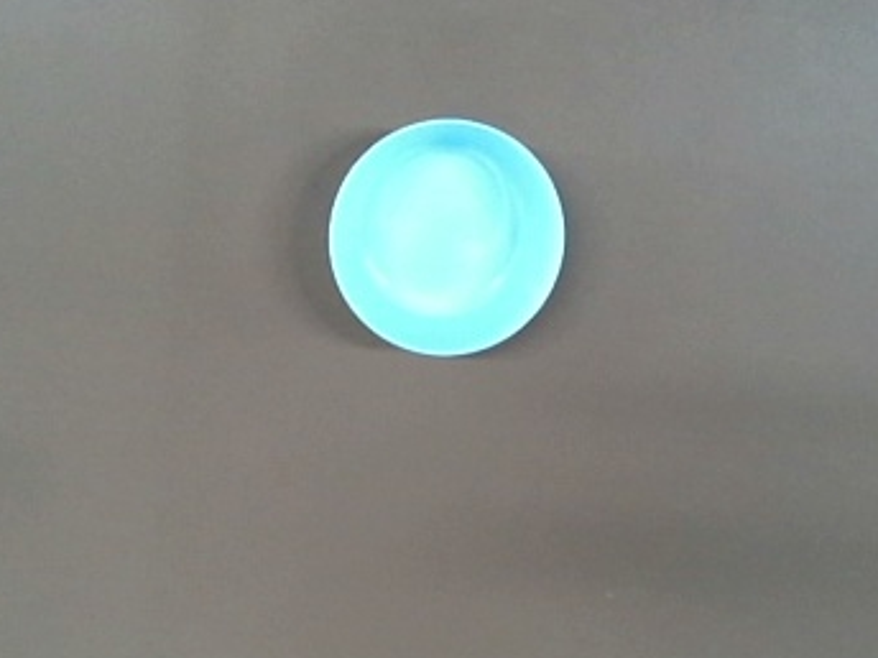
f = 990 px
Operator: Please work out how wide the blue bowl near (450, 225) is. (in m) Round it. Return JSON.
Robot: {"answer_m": 0.12}
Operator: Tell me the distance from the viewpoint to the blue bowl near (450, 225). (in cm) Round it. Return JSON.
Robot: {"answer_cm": 53}
